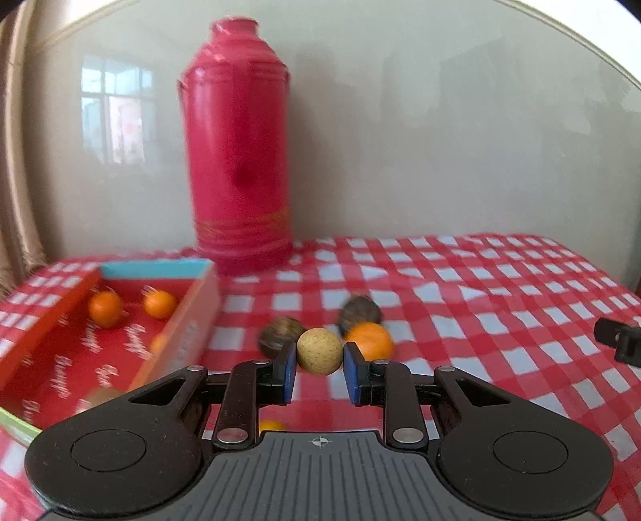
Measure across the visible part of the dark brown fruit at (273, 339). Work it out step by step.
True size ~ 4.1 cm
Endpoints: (261, 351), (296, 320)
Size in pixels = sqrt((296 - 261)**2 + (351 - 320)**2) = 47 px
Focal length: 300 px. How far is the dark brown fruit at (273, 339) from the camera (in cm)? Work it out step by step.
Distance = focal length * true size / size in pixels = 300 * 4.1 / 47 = 26.2 cm
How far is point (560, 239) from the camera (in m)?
0.55
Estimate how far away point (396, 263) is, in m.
0.41
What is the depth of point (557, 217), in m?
0.53
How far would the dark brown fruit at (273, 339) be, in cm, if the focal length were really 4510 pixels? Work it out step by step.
Distance = focal length * true size / size in pixels = 4510 * 4.1 / 47 = 393.4 cm
